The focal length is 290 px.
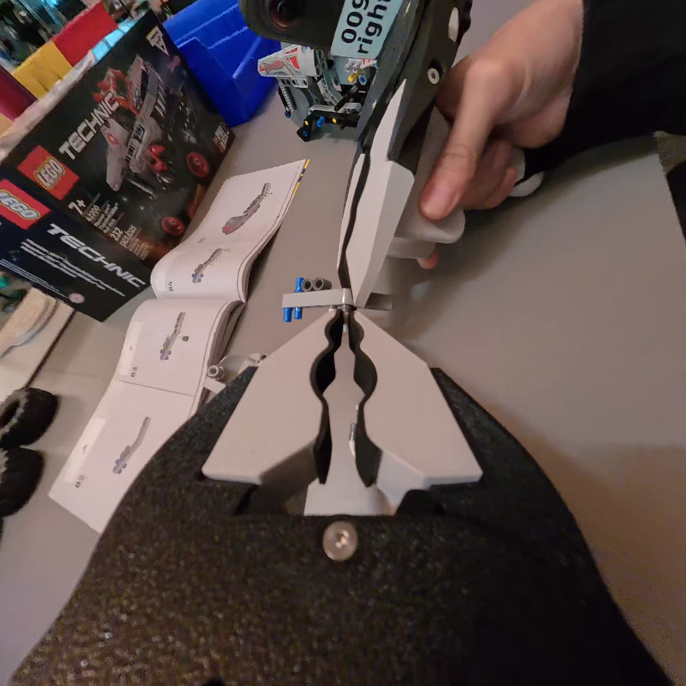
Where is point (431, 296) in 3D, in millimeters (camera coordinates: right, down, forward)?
(59, -32, 194)

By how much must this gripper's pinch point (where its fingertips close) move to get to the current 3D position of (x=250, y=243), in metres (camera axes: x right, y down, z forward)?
(-0.091, -0.082, 0.128)

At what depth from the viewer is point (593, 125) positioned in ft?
0.522

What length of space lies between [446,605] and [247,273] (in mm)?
259

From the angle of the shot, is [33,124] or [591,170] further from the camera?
[33,124]

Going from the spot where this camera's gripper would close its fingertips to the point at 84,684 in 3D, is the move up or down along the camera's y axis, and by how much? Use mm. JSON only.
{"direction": "down", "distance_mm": 57}

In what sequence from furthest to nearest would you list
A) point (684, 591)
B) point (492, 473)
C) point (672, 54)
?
point (672, 54) → point (684, 591) → point (492, 473)

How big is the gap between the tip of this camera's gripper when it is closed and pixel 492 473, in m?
0.104

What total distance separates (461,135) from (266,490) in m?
0.165

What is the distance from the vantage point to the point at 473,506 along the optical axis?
5.9 cm

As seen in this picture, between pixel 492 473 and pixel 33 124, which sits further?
pixel 33 124

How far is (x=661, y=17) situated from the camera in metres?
0.124

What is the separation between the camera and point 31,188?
9.33 inches

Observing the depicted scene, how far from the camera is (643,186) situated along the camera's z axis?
172 millimetres

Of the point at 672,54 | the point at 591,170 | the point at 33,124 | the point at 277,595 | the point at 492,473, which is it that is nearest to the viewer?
the point at 277,595

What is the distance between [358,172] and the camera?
0.173 m

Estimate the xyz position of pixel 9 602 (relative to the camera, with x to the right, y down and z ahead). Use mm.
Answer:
(-245, 191, 212)

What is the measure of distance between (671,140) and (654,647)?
25.9 cm

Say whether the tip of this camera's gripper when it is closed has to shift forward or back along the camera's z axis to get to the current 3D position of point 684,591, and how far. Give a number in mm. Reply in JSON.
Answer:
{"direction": "back", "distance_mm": 50}

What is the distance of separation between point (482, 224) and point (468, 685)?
0.737ft

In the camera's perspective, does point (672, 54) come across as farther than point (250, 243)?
No

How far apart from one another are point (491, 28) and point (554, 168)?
0.246 meters

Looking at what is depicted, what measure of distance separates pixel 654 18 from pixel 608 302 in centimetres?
12.3

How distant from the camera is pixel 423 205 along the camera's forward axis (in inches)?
5.53

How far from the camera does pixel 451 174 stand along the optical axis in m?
0.135

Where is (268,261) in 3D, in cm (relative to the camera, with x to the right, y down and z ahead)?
(-7.1, -7.8, 27.5)

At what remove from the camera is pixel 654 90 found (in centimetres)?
14.1
